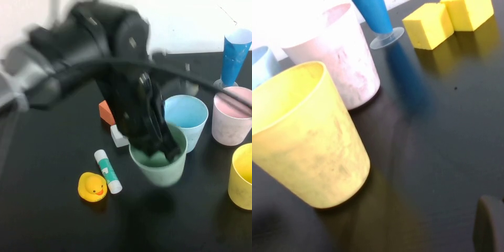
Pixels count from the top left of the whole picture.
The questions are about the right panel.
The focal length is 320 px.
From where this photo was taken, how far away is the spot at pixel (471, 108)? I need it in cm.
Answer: Around 24.2 centimeters
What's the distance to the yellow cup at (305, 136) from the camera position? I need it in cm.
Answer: Around 18.8 centimeters
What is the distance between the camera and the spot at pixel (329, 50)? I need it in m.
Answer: Around 0.291 meters
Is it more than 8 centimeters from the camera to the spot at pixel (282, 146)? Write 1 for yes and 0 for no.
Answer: 1
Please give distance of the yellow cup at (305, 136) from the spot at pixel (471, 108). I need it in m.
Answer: Around 0.127 meters
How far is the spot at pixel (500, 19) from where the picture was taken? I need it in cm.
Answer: Around 34.1 centimeters
